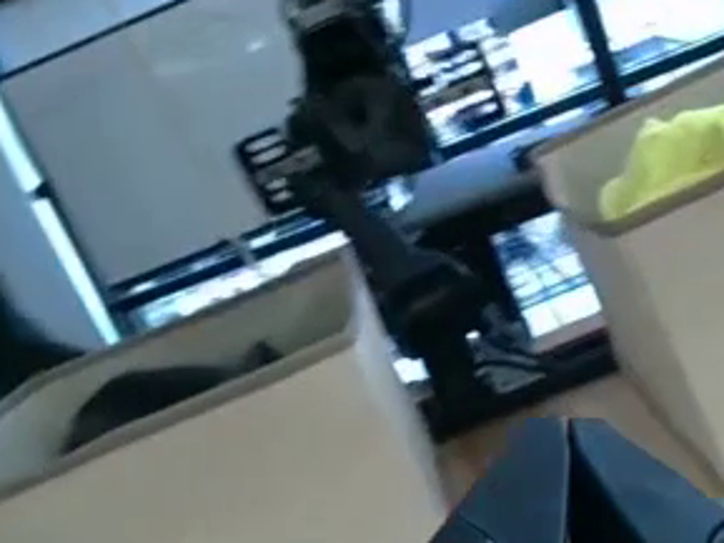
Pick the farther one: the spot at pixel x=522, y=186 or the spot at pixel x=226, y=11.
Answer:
spot at pixel x=226, y=11
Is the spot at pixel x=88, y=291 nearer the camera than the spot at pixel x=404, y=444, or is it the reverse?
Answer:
spot at pixel x=404, y=444
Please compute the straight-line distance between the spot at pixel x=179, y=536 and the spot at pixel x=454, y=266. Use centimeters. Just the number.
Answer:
36.8
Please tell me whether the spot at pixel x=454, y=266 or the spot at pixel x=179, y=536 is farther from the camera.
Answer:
spot at pixel x=454, y=266
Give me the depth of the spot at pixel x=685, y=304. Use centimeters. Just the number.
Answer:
46.0
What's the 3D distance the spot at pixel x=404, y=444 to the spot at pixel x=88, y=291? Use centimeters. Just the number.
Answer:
369.9
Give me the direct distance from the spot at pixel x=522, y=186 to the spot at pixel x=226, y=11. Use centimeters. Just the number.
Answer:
273.3
